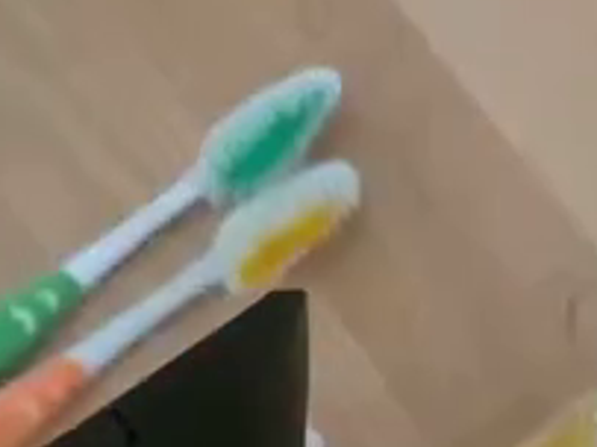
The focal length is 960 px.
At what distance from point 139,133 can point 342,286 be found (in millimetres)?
54

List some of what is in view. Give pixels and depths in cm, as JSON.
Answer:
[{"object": "loose toothbrushes", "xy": [142, 230], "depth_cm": 19.1}]

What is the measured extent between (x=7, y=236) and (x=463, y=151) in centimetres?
9.4

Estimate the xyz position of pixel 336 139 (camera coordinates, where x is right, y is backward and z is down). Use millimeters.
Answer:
(8, -191, -17)

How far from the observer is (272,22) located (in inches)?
7.85

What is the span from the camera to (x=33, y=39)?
21.0cm

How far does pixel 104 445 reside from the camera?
0.231 ft

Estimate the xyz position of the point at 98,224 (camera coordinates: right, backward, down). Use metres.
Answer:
(-0.040, -0.198, 0.000)

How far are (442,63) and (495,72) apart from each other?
0.011 meters

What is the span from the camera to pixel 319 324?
0.602 ft

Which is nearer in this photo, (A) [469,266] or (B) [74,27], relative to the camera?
(A) [469,266]

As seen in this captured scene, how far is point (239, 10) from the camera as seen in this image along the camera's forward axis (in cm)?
20.2

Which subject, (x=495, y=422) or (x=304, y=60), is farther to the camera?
(x=304, y=60)

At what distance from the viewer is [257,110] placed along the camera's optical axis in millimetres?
183

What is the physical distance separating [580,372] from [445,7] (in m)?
0.078

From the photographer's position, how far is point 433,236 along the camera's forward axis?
0.183 meters

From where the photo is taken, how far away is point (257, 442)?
3.21 inches
